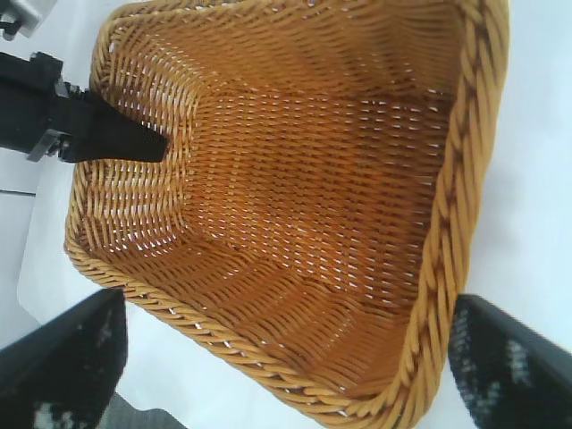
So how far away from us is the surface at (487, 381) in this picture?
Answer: 10.3 centimetres
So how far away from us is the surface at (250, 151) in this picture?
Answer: 41.7 centimetres
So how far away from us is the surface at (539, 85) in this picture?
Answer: 29.1 centimetres
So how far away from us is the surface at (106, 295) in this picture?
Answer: 11.0 centimetres
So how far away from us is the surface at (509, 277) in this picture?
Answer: 29.2 centimetres
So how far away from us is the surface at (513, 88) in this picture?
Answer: 30.1 centimetres
